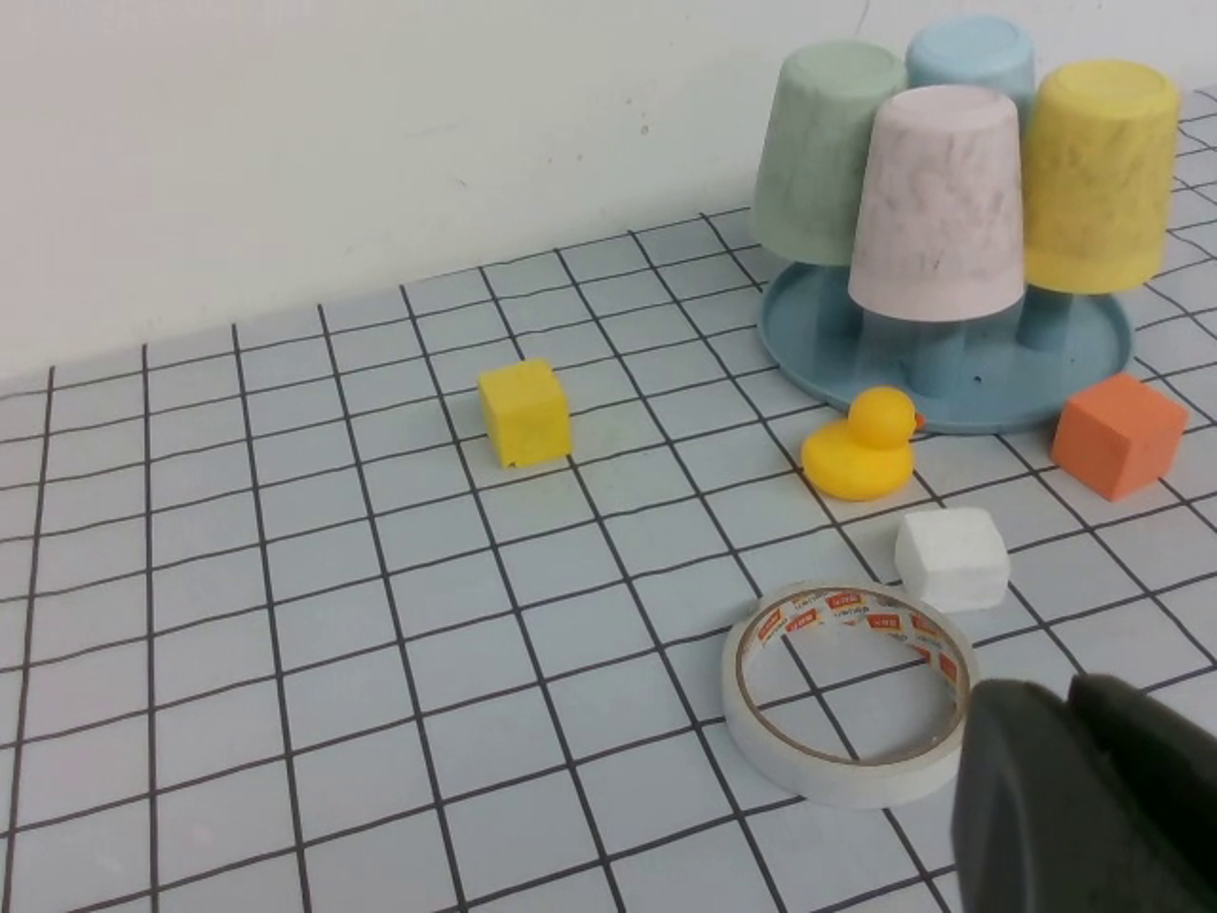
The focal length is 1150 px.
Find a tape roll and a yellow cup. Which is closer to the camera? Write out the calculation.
Tape roll: at (902, 778), depth ≈ 39.0 cm
Yellow cup: at (1100, 134), depth ≈ 49.5 cm
Depths: 39.0 < 49.5
Closer to the camera: tape roll
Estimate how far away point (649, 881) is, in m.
0.377
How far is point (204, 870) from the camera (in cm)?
38.7
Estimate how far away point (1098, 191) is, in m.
0.508
